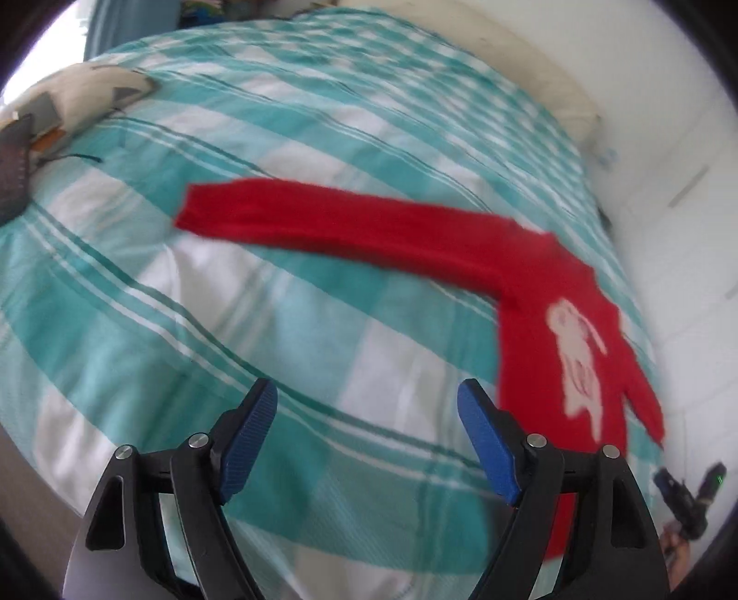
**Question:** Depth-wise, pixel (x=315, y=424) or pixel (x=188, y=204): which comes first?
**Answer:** pixel (x=315, y=424)

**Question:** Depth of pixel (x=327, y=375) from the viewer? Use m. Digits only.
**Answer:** 0.185

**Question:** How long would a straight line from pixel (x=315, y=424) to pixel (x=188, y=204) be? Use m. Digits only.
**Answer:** 0.209

